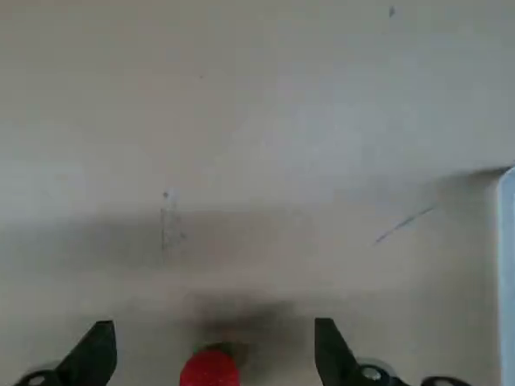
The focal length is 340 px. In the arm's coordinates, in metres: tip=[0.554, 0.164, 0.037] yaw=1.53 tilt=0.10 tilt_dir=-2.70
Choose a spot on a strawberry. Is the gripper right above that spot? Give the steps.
Strawberry: at (209, 376)
Where the gripper would land: (224, 301)
Gap right in the image ~ -0.006 m
Gap up in the image ~ -0.031 m
Image right, in the arm's axes = (cos(yaw), sin(yaw)) = (cos(1.53), sin(1.53)) = (0.041, 0.999)
Image up, in the arm's axes = (-sin(yaw), cos(yaw)) = (-0.999, 0.041)
Move = gap right * image right + gap up * image up = -0.006 * (0.041, 0.999) + (-0.031) * (-0.999, 0.041) = (0.031, -0.007) m
Target = tip + move = (0.554, 0.164) + (0.031, -0.007) = (0.585, 0.157) m
Length of the move = sqrt(0.031**2 + (-0.007)**2) = 0.032 m
Lined up (within 0.02 m)? 0.032 >= 0.02, so no
